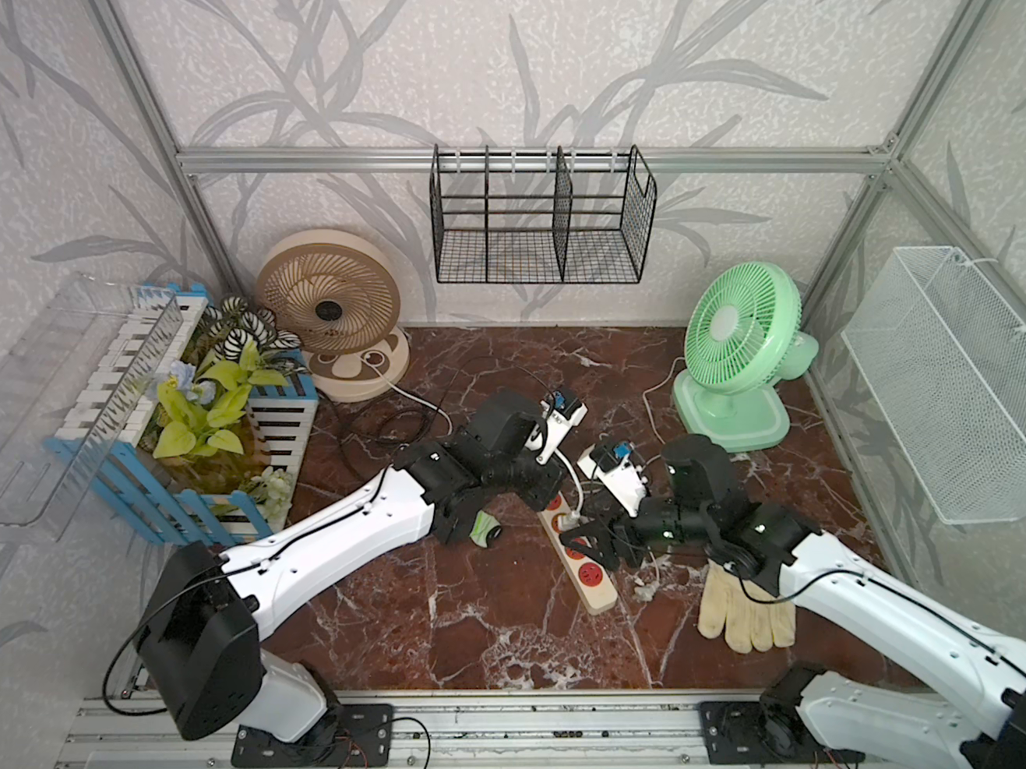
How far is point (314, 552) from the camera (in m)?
0.473
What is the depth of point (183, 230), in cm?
102.1
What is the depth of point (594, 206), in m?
1.059
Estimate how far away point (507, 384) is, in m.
1.144
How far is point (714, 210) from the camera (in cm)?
106.6
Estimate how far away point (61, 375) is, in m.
0.745
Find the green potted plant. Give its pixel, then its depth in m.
(199, 407), 0.814 m
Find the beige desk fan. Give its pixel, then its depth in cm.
(334, 295), 93.8 cm
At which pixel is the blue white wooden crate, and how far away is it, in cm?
(184, 428), 75.6 cm
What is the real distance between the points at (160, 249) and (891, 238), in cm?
125.2
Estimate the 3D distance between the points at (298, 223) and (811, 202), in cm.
95.3
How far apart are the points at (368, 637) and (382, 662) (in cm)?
4.1
